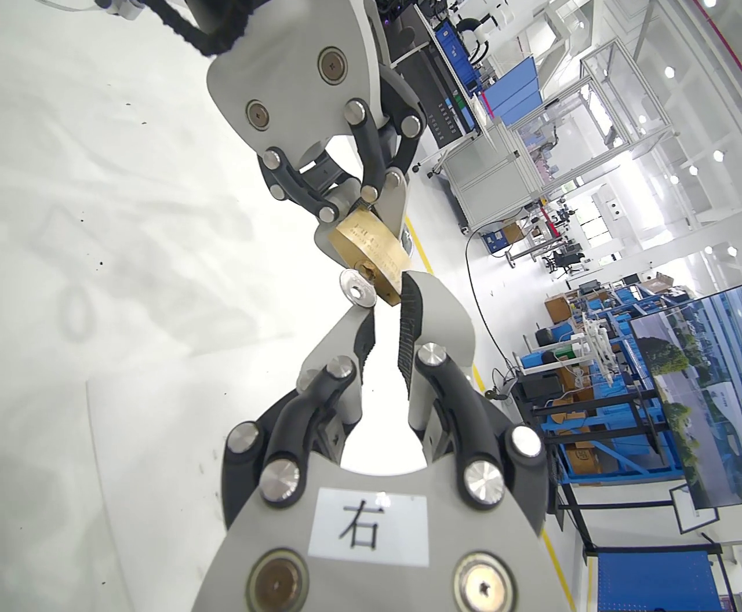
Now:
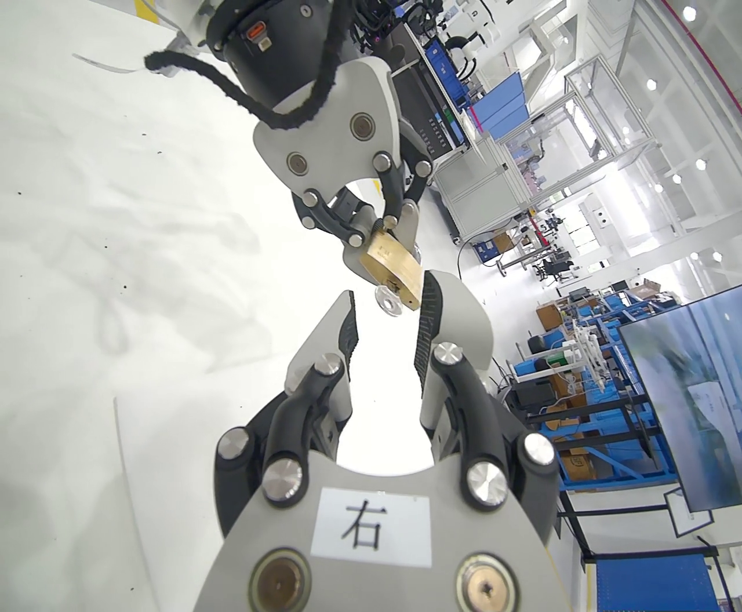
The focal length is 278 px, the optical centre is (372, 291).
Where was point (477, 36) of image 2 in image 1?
[490, 18]
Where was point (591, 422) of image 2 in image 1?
[598, 416]
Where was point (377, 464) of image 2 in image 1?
[372, 457]
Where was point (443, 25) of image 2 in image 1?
[455, 7]
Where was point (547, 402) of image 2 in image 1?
[553, 395]
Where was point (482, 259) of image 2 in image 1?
[491, 250]
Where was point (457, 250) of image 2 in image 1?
[465, 240]
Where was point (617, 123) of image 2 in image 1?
[634, 111]
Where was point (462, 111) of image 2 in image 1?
[473, 96]
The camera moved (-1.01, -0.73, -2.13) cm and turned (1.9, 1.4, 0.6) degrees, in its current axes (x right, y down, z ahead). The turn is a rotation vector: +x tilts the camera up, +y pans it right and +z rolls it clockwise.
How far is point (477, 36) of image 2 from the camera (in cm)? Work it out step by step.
Same point in image 1: (490, 18)
Lens distortion: too large to triangulate
Estimated depth ≈ 339.8 cm
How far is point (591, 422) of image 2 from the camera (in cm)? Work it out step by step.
Same point in image 1: (598, 416)
Lens distortion: too large to triangulate
Estimated depth ≈ 218.8 cm
